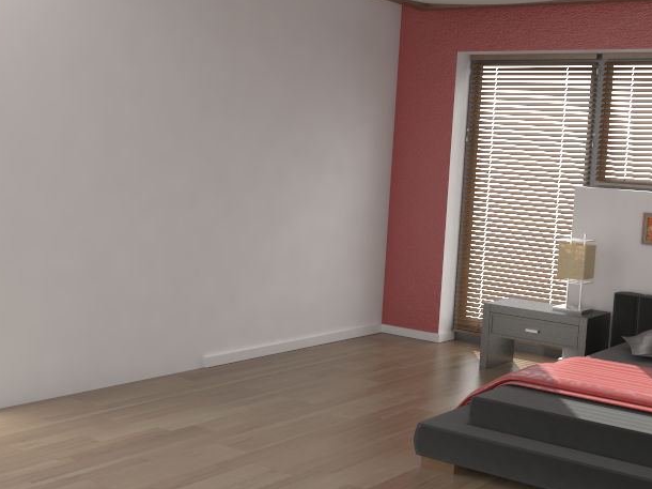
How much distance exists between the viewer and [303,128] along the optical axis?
620 cm

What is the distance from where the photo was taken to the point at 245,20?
5.66 metres

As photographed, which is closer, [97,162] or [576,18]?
[97,162]

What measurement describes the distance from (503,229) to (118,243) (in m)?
2.92

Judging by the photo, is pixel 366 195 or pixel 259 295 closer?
pixel 259 295

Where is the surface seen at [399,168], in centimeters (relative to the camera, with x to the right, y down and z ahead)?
(55, -57, 705)

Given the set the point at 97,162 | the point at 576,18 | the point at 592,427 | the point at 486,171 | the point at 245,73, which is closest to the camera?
the point at 592,427

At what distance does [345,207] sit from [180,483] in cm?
327

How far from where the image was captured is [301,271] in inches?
250

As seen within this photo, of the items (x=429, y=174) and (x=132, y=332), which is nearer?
(x=132, y=332)

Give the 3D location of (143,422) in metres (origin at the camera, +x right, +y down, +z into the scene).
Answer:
(-0.85, 0.83, 4.49)

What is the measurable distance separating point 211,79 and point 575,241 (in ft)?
8.39

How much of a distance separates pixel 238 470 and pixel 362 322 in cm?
319

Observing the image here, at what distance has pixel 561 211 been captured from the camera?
21.3 feet

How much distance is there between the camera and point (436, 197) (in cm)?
686

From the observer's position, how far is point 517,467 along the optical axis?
3750mm

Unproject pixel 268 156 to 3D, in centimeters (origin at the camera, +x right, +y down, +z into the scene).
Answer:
(-36, -55, 596)

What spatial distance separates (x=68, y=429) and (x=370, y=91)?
11.3 ft

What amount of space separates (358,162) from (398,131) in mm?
502

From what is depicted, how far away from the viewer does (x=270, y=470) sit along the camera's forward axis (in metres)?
3.90

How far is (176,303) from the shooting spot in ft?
17.9

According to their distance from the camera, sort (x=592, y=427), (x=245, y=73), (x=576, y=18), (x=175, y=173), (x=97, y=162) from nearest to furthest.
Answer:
(x=592, y=427), (x=97, y=162), (x=175, y=173), (x=245, y=73), (x=576, y=18)

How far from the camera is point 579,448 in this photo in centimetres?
376
